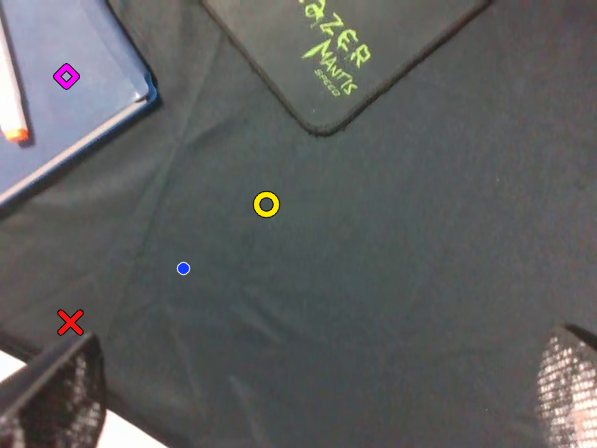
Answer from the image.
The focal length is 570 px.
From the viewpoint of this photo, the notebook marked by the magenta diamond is 418 millimeters away.
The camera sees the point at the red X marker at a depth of 411 millimeters.
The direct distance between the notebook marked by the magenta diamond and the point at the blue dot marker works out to 165 millimeters.
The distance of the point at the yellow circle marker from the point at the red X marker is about 165 millimeters.
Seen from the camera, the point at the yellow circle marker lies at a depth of 398 millimeters.
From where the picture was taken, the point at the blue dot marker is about 403 millimeters away.
